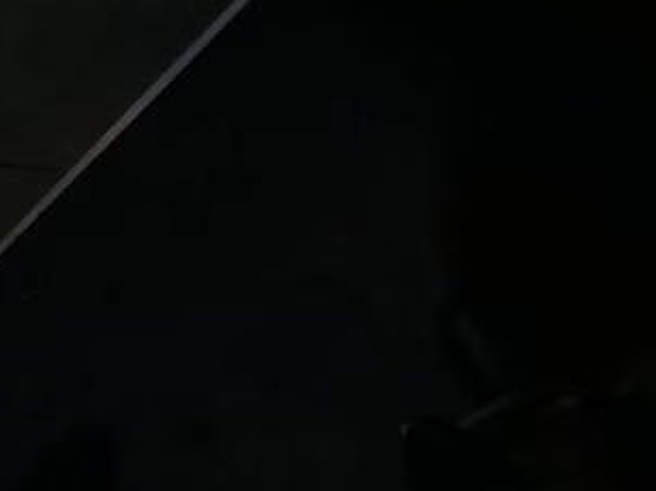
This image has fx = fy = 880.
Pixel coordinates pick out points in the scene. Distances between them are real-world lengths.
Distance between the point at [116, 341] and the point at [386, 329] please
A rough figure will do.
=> 21 cm
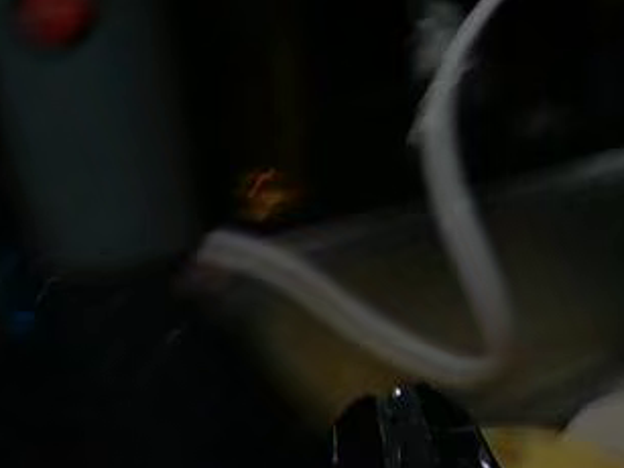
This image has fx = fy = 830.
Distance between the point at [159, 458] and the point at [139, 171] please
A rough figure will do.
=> 24 cm
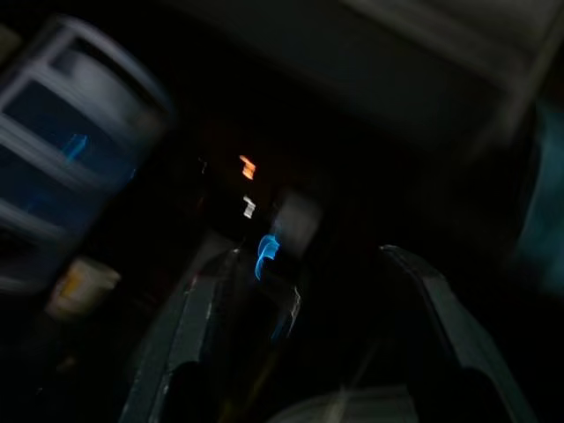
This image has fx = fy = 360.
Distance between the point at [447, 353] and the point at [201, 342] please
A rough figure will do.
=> 5 cm
